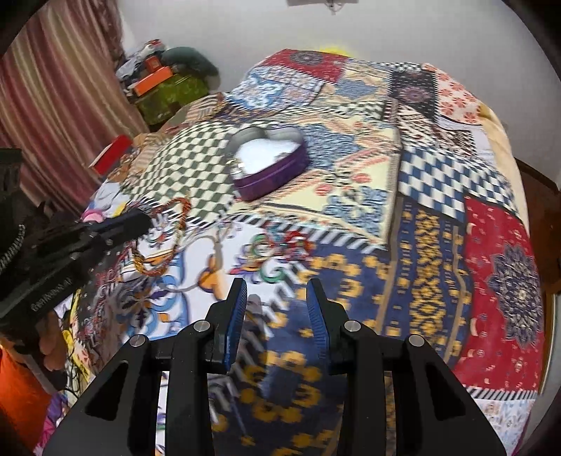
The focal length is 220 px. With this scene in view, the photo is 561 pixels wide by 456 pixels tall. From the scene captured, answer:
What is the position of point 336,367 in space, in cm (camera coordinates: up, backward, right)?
(-4.8, -6.4, 2.2)

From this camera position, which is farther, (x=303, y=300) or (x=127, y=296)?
(x=127, y=296)

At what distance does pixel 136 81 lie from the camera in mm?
1122

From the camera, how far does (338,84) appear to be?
473 millimetres

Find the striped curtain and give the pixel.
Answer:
(60, 91)

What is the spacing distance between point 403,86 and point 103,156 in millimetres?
1394

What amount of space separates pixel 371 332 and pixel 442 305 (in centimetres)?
9.1

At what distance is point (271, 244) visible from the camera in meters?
0.167

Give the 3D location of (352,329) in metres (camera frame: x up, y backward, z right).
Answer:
(-0.038, -0.074, 0.031)

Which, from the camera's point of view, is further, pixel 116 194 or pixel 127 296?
pixel 116 194

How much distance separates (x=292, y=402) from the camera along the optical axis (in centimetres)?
8.3

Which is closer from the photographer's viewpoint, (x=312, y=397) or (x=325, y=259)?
(x=312, y=397)

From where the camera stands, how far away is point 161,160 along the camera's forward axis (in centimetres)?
32.2

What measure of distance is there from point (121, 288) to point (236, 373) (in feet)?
0.517

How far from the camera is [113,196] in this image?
2.191 feet

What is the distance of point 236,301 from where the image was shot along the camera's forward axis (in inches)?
3.81

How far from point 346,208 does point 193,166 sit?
9.25 inches

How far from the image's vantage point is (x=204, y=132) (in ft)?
1.065
